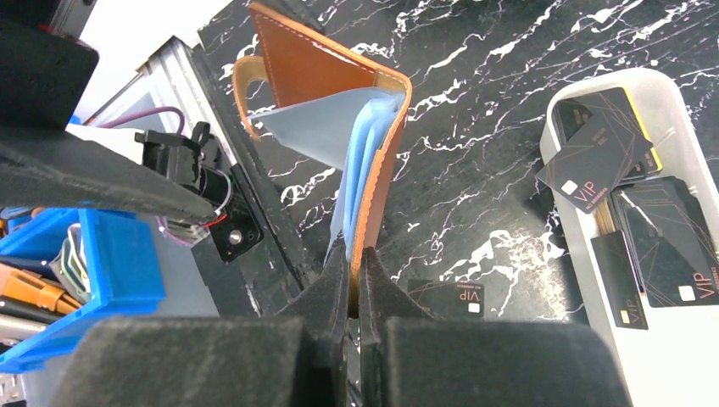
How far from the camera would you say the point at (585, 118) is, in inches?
Approximately 13.1 in
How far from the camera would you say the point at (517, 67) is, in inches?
Approximately 17.2 in
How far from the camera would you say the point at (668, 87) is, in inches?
Approximately 12.2 in
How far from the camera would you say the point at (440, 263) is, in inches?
Approximately 16.5 in
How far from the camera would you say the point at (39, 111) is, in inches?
Approximately 5.8 in
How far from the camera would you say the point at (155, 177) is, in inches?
Approximately 6.4 in
